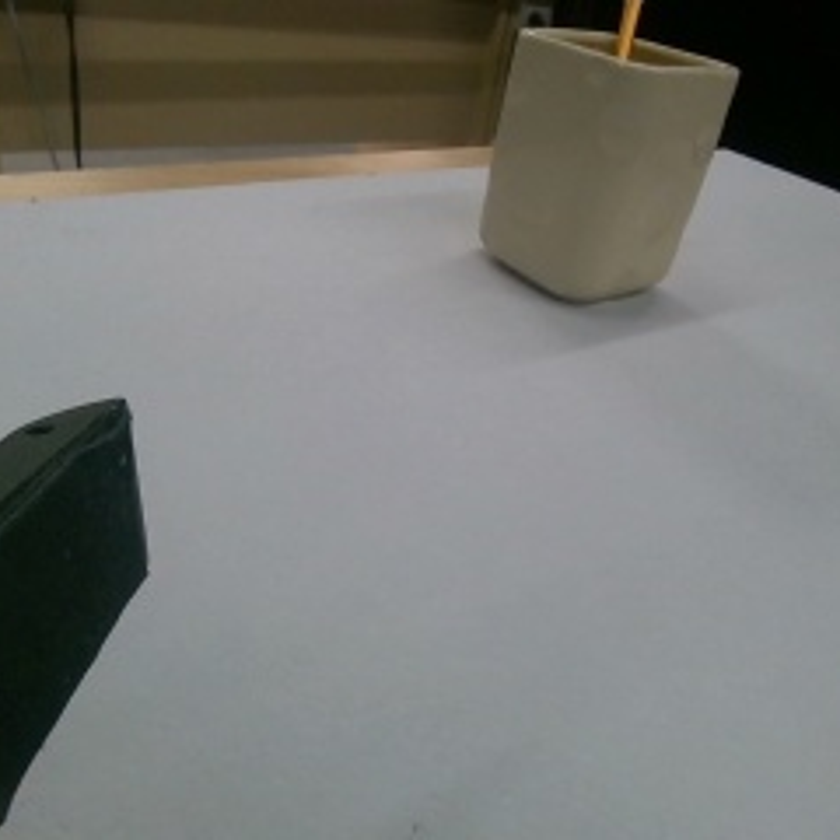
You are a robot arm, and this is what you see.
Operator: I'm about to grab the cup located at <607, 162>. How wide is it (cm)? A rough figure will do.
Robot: 9 centimetres
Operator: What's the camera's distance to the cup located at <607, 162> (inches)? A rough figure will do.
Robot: 13 inches
